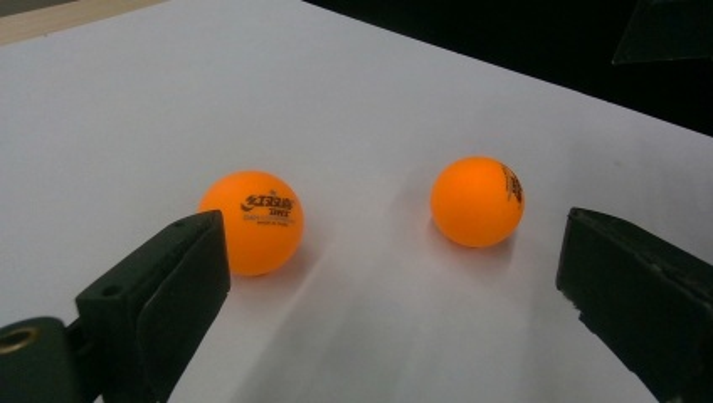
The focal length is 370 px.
Q1. What's the z-distance of pixel (552,387) from the camera?
1) 27.3 centimeters 2) 13.2 centimeters
A1. 2) 13.2 centimeters

Q2. Which of pixel (360,293) or pixel (533,224) is the shorter distance from the camera?
1) pixel (533,224) 2) pixel (360,293)
A2. 2) pixel (360,293)

Q3. How much distance separates the camera from pixel (535,158)?
1) 12.7 centimeters 2) 40.6 centimeters 3) 22.7 centimeters 4) 72.8 centimeters
A3. 3) 22.7 centimeters

Q4. What's the z-distance of pixel (86,150) from the camera?
1) 59.0 centimeters 2) 18.7 centimeters 3) 33.2 centimeters 4) 10.5 centimeters
A4. 2) 18.7 centimeters

